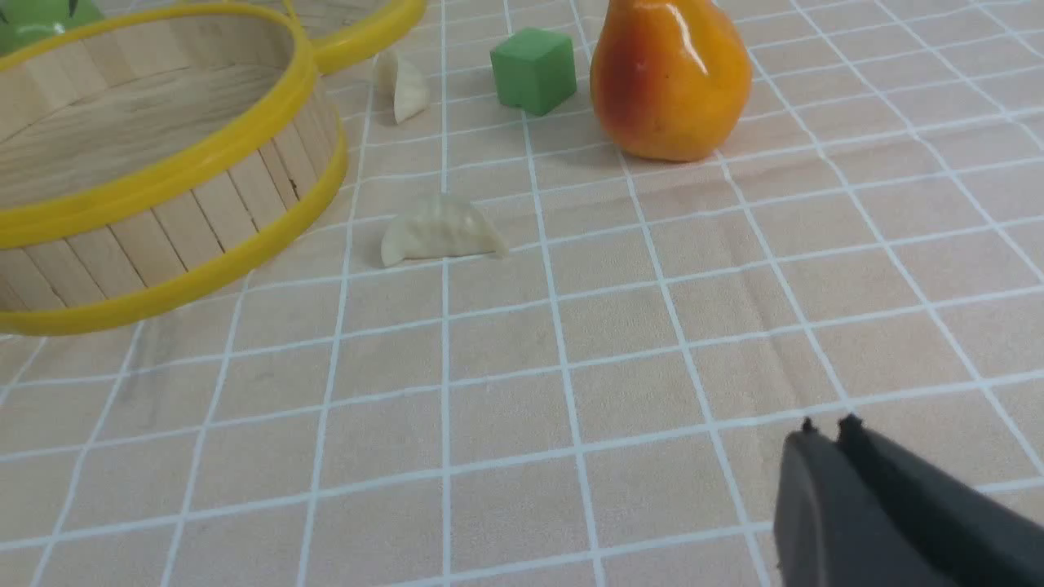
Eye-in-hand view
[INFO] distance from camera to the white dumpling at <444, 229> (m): 0.362
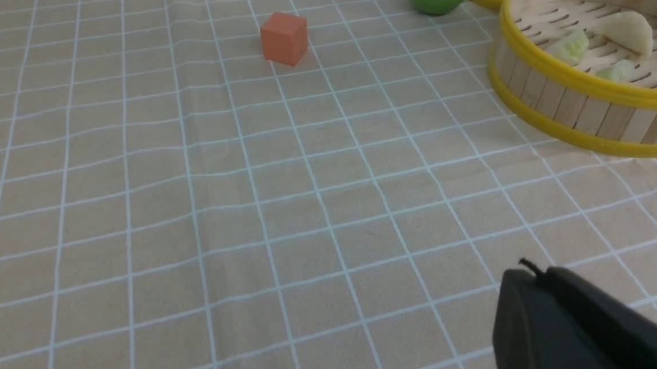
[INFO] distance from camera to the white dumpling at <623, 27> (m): 0.491
